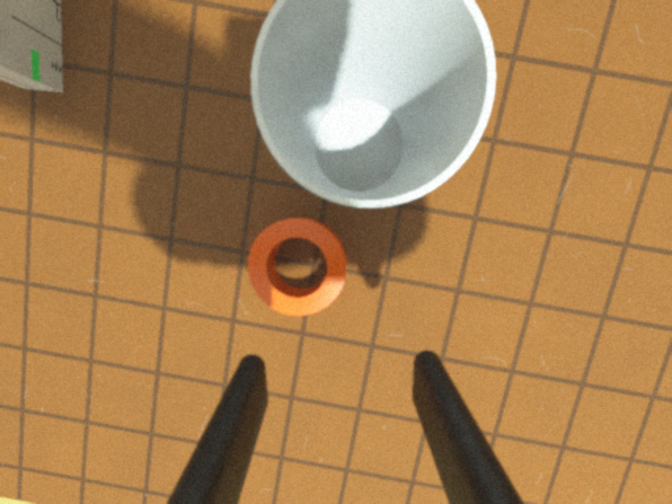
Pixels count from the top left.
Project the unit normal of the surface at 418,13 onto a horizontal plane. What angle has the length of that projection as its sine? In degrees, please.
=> approx. 87°
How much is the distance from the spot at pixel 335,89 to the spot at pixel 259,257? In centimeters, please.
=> approx. 9.1 cm
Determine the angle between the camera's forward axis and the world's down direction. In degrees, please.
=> approx. 8°
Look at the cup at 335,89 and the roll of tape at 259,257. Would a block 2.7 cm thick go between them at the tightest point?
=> no
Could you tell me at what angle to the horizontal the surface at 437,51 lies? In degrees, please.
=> approx. 86°
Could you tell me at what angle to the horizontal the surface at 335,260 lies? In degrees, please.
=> approx. 0°
